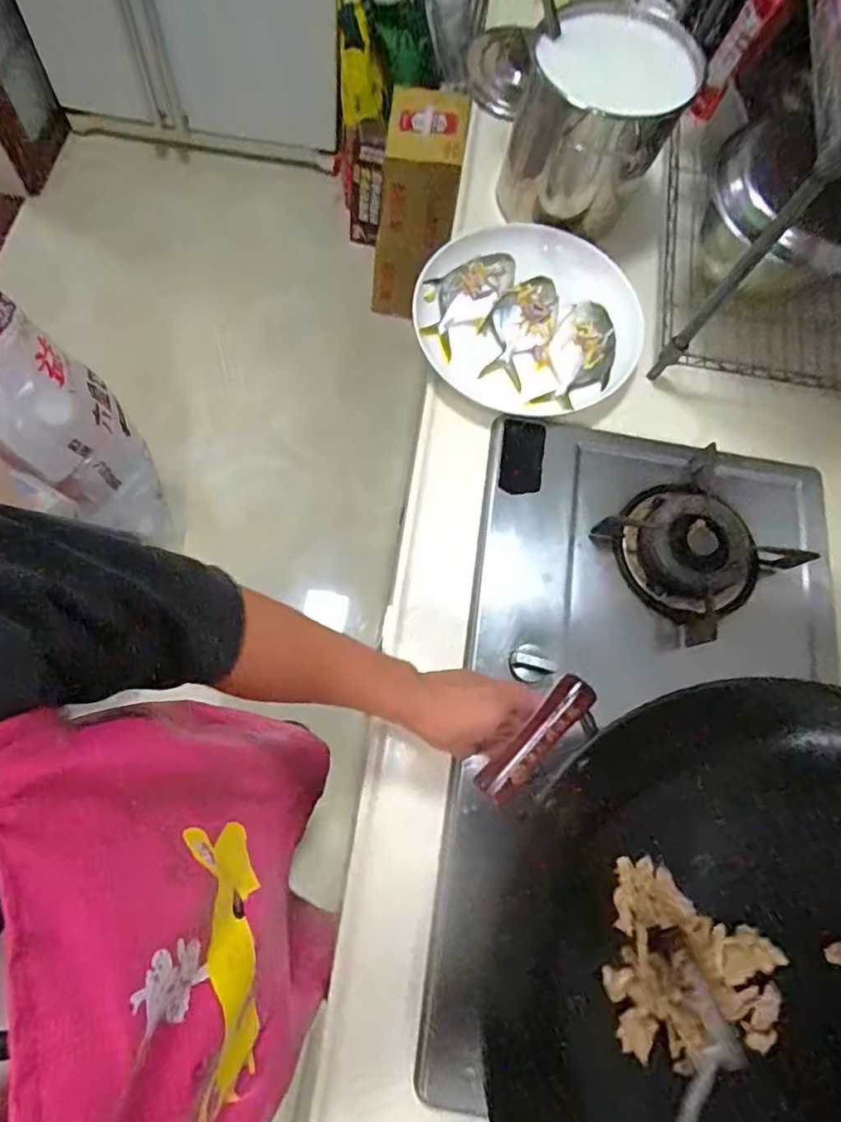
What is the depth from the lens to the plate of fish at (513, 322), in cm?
75.3
